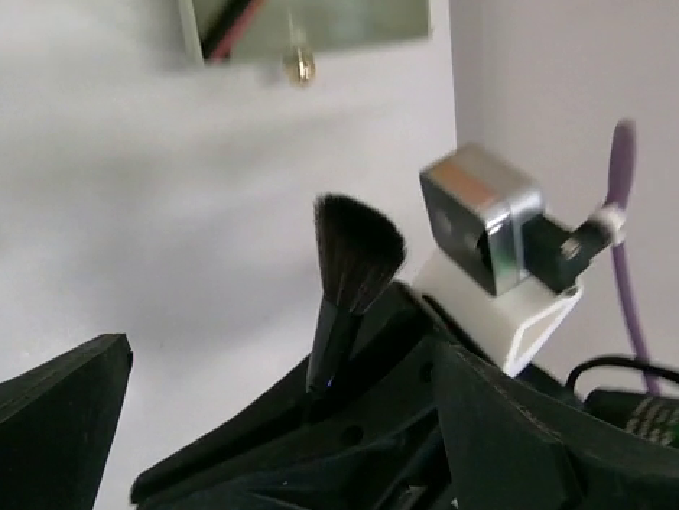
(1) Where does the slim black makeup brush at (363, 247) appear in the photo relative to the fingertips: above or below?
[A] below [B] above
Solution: B
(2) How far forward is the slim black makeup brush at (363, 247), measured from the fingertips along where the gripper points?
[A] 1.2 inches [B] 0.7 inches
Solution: A
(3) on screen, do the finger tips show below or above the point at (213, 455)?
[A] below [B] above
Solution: B
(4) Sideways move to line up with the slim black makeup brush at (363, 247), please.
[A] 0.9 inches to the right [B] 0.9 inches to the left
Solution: A
